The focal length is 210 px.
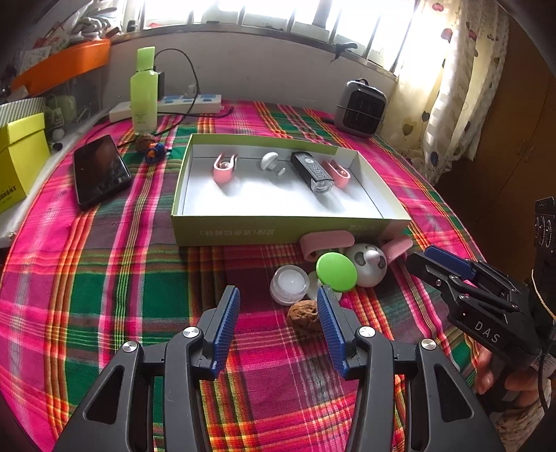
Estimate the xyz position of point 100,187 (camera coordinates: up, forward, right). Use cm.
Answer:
(5.6, 17.7, -20.2)

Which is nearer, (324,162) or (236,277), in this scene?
(236,277)

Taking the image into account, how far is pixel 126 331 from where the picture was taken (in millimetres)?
113

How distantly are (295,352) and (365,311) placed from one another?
0.072 meters

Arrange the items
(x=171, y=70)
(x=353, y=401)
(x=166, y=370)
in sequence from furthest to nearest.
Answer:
(x=171, y=70)
(x=353, y=401)
(x=166, y=370)

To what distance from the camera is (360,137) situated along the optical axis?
46.5 cm

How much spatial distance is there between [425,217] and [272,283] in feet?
0.960

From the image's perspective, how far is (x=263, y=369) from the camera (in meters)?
0.122

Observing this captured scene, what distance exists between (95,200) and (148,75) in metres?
0.212

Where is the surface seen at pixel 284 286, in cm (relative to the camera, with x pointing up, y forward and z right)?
(-3.5, 14.8, 0.5)

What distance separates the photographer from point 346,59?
478 millimetres

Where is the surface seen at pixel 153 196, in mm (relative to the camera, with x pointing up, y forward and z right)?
(42, 197, -132)

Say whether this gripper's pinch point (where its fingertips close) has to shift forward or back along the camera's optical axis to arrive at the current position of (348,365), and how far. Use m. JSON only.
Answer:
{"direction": "back", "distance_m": 0.070}

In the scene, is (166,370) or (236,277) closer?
(166,370)

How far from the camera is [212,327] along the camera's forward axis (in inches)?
3.24

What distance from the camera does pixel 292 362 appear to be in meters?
0.128

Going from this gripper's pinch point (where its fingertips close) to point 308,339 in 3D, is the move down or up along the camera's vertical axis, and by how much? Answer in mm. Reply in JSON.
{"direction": "down", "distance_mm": 40}

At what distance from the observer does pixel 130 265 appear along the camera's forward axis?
0.475 feet

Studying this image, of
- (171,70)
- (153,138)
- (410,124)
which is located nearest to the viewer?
(153,138)

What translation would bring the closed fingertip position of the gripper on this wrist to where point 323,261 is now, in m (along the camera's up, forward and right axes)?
(0.016, 0.022, 0.033)

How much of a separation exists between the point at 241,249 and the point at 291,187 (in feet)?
0.357

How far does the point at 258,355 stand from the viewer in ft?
0.419

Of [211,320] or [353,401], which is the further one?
[353,401]

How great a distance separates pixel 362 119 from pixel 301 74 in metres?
0.256

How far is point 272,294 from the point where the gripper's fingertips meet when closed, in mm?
27

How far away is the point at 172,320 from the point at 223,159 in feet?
0.618

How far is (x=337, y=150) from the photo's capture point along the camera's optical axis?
286mm
